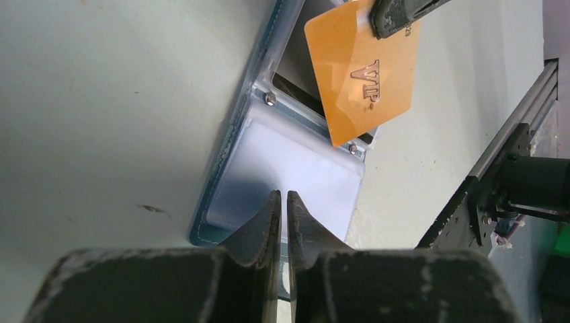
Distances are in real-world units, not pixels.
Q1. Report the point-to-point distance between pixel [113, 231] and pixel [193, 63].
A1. 77 millimetres.

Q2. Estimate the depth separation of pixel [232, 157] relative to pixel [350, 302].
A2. 104 millimetres.

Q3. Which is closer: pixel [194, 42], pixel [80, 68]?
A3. Pixel [80, 68].

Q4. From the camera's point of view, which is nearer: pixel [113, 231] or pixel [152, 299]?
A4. Pixel [152, 299].

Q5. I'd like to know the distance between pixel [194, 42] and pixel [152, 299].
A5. 119 millimetres.

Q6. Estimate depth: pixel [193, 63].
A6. 126 millimetres.

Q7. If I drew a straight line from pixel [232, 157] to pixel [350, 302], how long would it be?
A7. 110 millimetres.

